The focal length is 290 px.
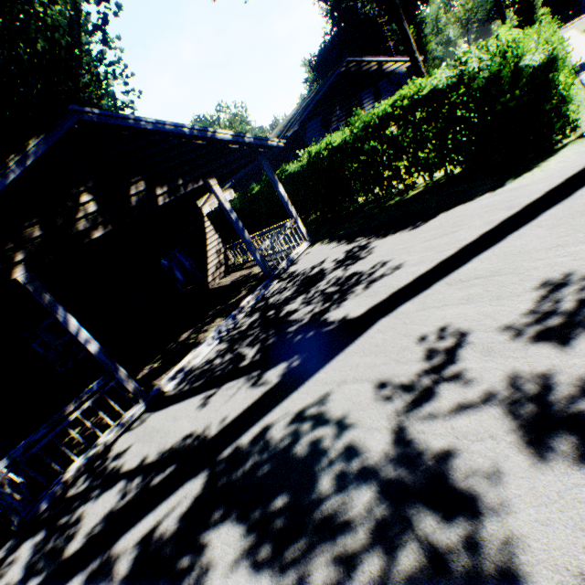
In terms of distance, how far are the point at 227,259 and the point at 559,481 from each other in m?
13.7

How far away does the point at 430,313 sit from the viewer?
4.42 meters

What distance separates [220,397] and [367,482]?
11.0 feet

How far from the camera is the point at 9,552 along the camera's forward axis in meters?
4.77

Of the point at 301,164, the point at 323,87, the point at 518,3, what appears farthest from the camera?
the point at 518,3

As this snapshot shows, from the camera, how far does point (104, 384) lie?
9414 mm

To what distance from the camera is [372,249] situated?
25.4 ft

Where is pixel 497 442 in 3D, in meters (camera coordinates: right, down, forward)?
(1.79, 1.31, 2.54)

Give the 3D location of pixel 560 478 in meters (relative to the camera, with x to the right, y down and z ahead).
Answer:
(1.97, 1.37, 2.15)

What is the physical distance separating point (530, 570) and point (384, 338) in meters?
2.82

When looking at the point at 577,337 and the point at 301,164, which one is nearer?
the point at 577,337

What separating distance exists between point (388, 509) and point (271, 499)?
1308mm

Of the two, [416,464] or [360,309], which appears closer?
[416,464]

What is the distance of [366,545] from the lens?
241 cm

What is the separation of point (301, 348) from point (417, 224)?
15.4 ft

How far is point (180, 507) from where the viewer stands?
3736mm

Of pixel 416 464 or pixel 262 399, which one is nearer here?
pixel 416 464

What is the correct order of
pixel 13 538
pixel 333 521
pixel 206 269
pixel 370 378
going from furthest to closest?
pixel 206 269 > pixel 13 538 > pixel 370 378 > pixel 333 521

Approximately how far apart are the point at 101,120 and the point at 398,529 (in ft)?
27.3

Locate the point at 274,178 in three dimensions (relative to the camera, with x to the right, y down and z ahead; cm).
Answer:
(-63, -401, 1030)

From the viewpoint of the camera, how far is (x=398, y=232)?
775cm

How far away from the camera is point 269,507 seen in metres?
3.12

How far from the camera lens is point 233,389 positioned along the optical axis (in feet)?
17.8
